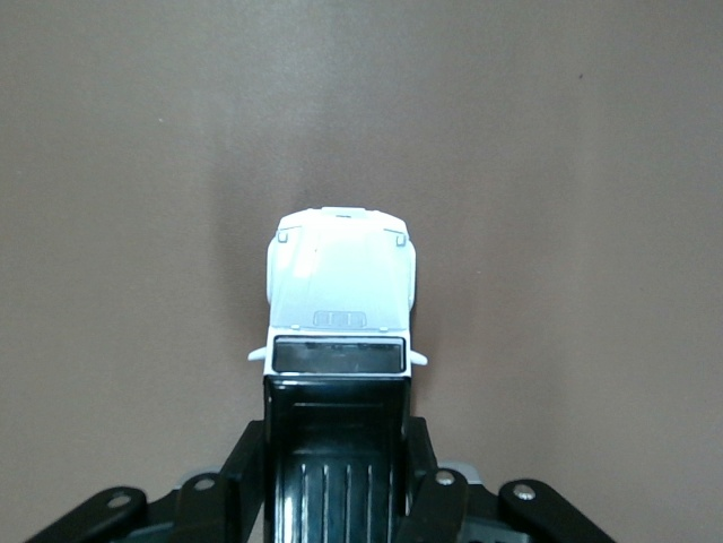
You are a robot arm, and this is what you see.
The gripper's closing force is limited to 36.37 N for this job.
From the camera's point of view, is point [699, 65] more than 7 centimeters away? Return a boolean.
true
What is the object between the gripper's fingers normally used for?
It is a toy vehicle, normally used for play or display.
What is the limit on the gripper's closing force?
36.37 N
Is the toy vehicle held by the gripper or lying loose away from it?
It is held between the gripper's fingers.
camera to the jeep at [339, 282] distance pls
Reply in plain English.
The camera is separated from the jeep at [339, 282] by 13.4 centimeters.
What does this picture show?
A black gripper holds a white toy vehicle with a black rear section above a plain brownish-grey surface.
Given point [601, 455] and point [350, 328], return the one farther from the camera. Reply in plain English.
Checking point [601, 455] against point [350, 328], the farther from the camera turns out to be point [601, 455].
